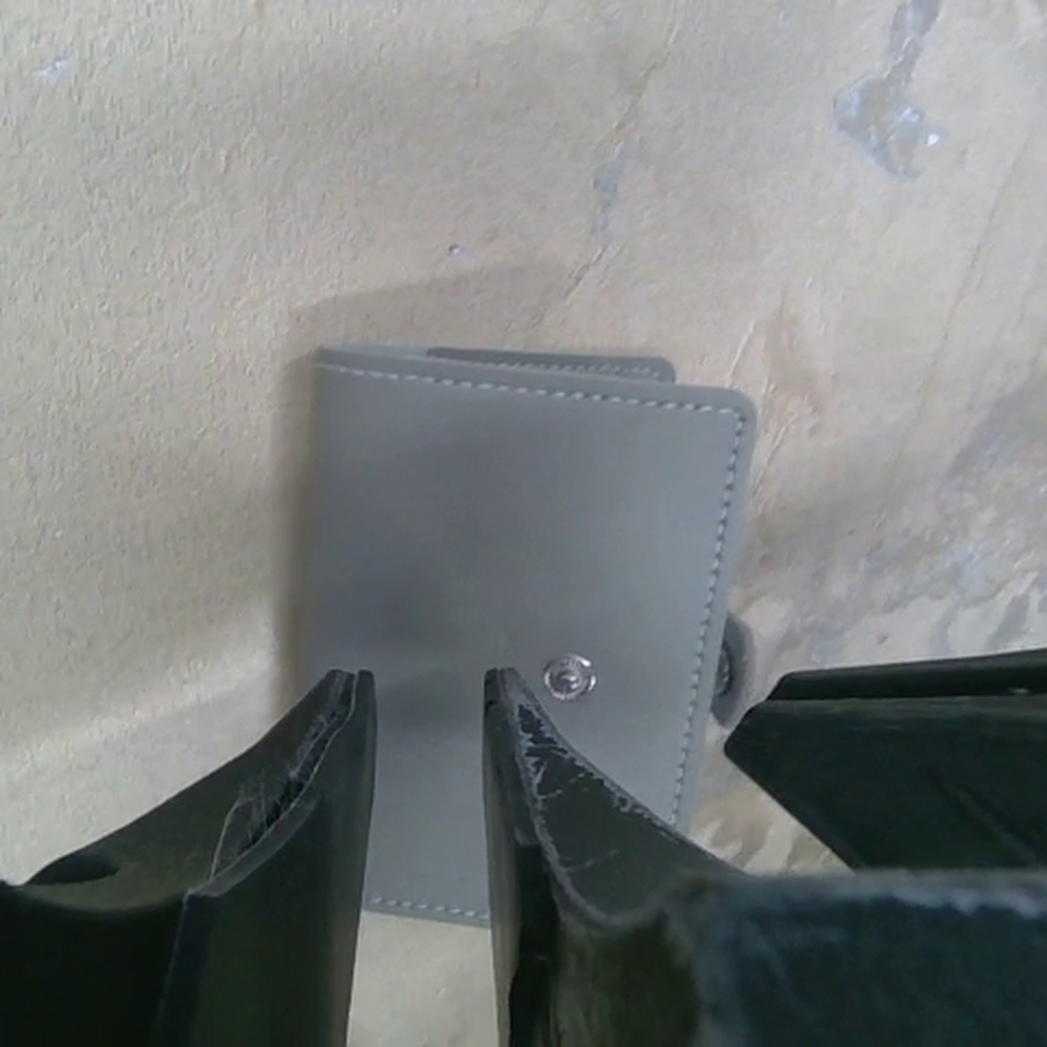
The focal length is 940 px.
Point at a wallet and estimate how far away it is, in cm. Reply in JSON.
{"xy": [522, 507], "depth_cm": 16.2}
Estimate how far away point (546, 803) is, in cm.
8.9
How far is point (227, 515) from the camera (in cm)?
16.6
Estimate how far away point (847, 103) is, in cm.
21.3
